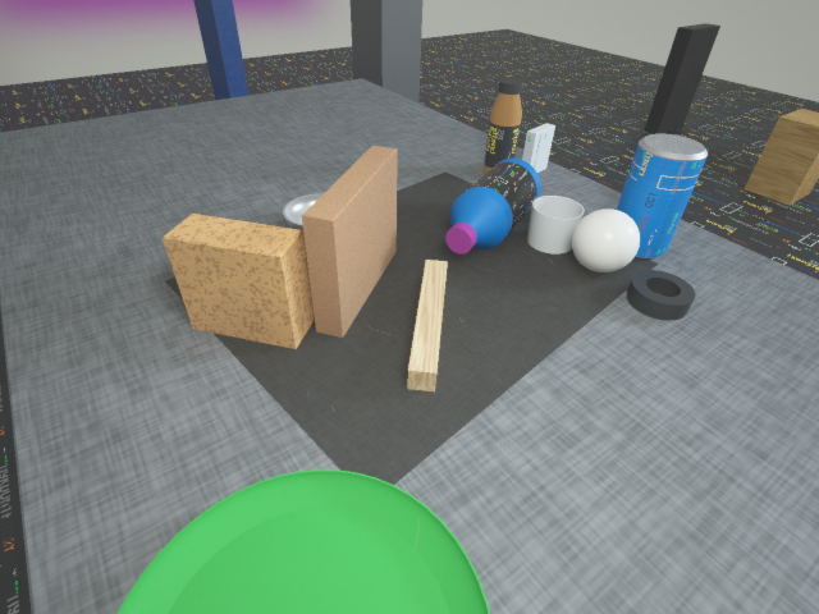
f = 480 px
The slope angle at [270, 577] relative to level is 0 deg.
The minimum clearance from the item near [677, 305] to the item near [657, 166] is 4.6 centimeters.
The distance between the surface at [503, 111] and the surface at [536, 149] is 7.9 centimeters.
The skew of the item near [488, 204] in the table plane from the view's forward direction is 29 deg.
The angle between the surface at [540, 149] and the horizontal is 90 deg.
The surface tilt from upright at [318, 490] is 58 deg.
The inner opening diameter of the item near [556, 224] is 5.4 centimeters.
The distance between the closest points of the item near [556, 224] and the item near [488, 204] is 0.7 centimeters.
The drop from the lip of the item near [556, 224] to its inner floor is 3.7 centimeters.
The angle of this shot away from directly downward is 51 deg.
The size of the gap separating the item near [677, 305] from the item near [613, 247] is 1.3 centimeters.
